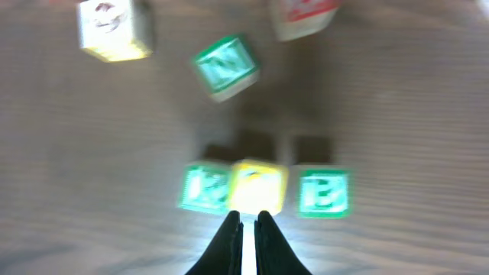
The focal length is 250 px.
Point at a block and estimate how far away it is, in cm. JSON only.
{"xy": [225, 64], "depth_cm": 15.5}
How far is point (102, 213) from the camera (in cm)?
18.6
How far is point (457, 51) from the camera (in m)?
0.181
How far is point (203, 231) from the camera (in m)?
0.184
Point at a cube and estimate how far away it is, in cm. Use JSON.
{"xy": [325, 183], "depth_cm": 15.2}
